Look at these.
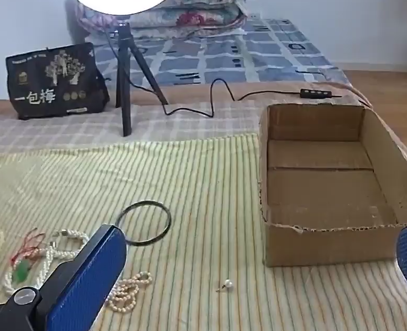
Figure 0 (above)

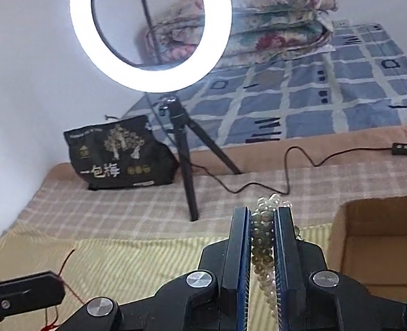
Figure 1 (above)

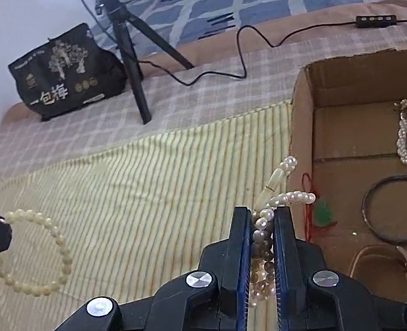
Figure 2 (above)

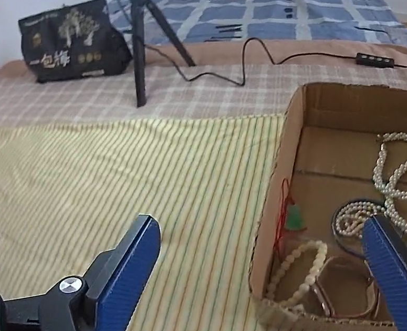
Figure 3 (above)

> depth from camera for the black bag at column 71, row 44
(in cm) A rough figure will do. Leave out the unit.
56
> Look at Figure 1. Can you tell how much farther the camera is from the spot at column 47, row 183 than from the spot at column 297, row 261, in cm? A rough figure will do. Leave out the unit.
72
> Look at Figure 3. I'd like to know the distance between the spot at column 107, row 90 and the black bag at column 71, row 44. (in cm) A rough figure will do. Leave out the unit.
13
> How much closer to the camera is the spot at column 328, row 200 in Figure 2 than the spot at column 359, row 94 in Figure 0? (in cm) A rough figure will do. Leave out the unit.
41
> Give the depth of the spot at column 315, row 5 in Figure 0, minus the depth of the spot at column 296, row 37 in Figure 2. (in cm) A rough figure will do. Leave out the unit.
108
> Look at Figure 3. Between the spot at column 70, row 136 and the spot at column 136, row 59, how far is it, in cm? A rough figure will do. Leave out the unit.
16
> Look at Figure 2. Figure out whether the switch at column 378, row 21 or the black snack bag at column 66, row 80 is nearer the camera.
switch
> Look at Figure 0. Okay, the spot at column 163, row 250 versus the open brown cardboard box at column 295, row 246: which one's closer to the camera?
open brown cardboard box at column 295, row 246
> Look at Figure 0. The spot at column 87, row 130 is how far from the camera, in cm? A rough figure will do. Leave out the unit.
60
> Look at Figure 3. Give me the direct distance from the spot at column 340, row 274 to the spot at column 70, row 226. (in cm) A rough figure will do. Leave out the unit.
28
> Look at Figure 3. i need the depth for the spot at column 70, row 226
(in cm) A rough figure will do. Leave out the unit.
34
